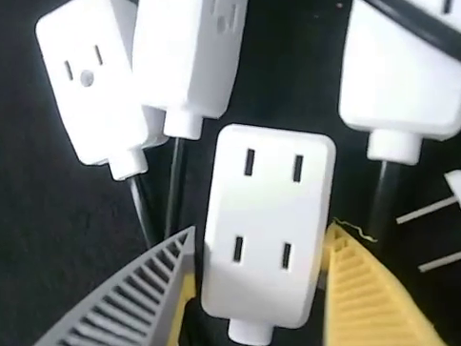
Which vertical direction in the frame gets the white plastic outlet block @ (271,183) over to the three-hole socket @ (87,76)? up
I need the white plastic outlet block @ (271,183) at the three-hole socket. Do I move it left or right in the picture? left
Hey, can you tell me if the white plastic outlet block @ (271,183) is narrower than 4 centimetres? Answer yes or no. yes
